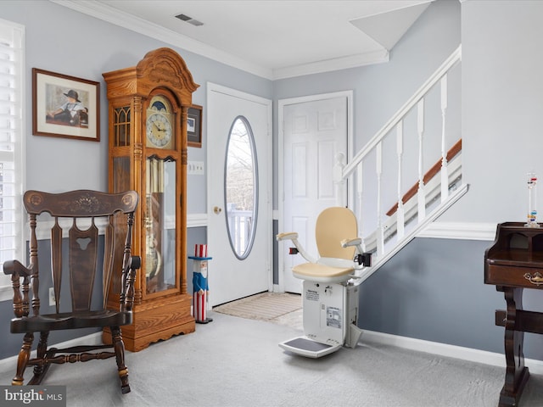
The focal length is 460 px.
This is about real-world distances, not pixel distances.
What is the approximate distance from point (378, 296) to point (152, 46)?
2.72 m

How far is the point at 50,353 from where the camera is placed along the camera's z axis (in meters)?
2.77

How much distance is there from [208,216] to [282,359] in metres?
1.77

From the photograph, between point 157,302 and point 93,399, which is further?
point 157,302

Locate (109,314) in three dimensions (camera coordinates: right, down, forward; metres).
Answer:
(-0.92, 0.63, 2.63)

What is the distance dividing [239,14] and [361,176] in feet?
5.19

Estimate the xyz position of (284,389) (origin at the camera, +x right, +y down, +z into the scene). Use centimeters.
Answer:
(7, 106, 264)

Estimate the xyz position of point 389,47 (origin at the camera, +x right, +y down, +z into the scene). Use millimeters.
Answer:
(1129, -1496, 4461)

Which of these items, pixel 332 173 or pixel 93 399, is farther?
pixel 332 173

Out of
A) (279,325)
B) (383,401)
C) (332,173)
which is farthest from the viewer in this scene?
(332,173)

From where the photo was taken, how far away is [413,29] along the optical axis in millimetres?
4328

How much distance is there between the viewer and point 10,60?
9.58 feet

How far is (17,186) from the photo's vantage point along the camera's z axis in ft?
9.68

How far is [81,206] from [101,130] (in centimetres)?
71

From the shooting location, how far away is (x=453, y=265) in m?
3.12

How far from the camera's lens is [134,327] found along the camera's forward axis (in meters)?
3.26

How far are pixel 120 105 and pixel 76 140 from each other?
0.40 metres

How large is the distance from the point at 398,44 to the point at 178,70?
7.17ft

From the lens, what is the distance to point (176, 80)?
11.7ft

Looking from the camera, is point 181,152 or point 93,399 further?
point 181,152

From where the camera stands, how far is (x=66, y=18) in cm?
322

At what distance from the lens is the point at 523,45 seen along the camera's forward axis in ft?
9.45

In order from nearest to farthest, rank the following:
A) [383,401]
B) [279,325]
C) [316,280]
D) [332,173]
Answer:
[383,401] → [316,280] → [279,325] → [332,173]
